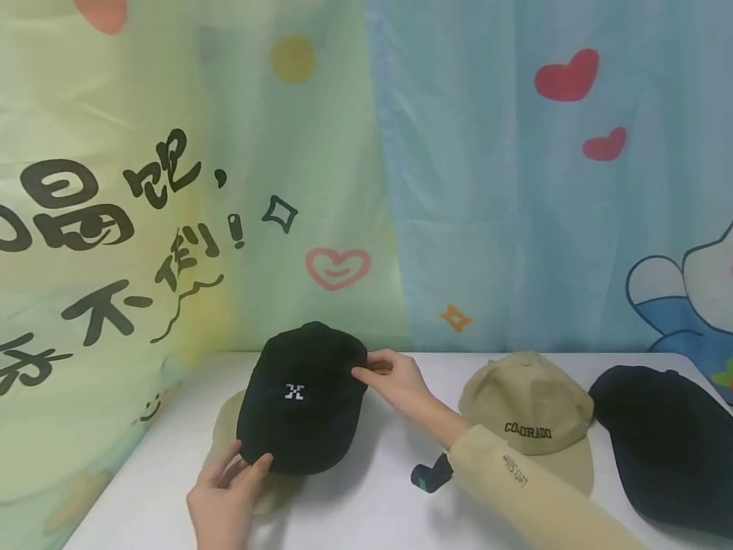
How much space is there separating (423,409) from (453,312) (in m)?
0.27

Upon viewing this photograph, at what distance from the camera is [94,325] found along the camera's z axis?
1.793 ft

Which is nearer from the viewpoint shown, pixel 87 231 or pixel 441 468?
pixel 441 468

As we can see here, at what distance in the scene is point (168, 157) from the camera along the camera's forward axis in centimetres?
53.8

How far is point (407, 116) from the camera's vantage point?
52.3 cm

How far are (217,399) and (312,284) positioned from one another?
1.010 feet

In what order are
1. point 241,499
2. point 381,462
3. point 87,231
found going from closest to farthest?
point 241,499 < point 87,231 < point 381,462

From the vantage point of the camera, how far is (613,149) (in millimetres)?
510

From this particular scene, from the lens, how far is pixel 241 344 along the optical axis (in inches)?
32.19

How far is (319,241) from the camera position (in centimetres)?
70.0

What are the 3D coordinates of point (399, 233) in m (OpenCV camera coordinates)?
(0.058, -0.080, 0.647)

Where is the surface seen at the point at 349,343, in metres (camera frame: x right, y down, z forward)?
(-0.026, 0.114, 0.569)

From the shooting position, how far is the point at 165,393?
2.404 ft

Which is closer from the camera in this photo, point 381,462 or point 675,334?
point 381,462

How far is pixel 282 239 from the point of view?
711 millimetres

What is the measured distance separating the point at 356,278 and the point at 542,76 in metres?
0.46

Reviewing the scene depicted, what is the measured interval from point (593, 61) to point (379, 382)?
53.7 cm

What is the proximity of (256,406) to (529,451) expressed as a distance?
41.0cm

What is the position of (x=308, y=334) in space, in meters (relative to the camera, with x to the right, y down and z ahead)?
(-0.090, 0.103, 0.589)

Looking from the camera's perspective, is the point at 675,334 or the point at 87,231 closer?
the point at 87,231

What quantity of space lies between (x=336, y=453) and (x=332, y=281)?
336 mm

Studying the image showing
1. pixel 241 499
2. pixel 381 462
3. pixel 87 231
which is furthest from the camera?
pixel 381 462

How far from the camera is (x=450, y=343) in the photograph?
766 mm
